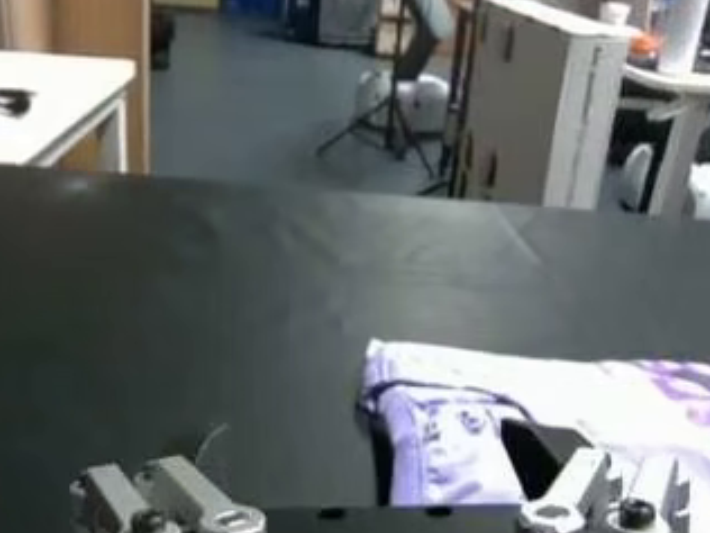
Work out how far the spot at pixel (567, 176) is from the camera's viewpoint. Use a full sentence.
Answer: In camera coordinates, the spot at pixel (567, 176) has a depth of 1.45 m.
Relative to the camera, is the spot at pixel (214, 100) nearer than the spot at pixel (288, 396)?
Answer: no
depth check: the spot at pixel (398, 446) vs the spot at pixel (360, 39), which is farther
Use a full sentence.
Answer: Of the spot at pixel (398, 446) and the spot at pixel (360, 39), the one sitting further away is the spot at pixel (360, 39).
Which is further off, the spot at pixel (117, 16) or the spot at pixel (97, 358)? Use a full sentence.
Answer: Given the spot at pixel (117, 16) and the spot at pixel (97, 358), the farther one from the lens is the spot at pixel (117, 16).
